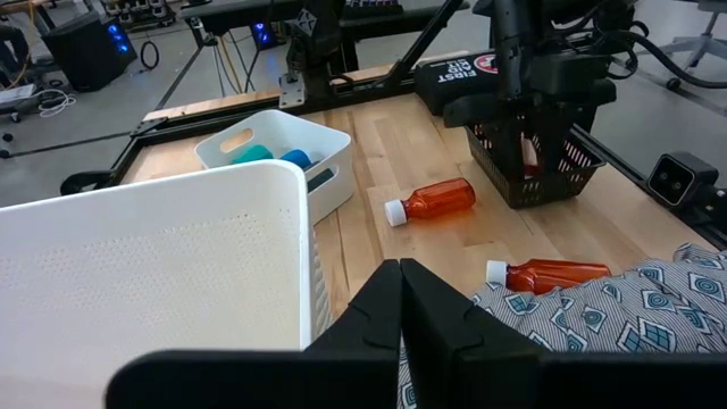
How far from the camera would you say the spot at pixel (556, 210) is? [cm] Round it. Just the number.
43
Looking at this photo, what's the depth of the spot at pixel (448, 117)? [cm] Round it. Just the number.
41
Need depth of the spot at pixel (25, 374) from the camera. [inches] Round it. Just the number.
9
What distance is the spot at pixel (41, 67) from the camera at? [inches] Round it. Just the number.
159
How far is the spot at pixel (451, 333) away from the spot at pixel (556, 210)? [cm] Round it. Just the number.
42
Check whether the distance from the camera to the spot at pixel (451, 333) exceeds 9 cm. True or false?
False
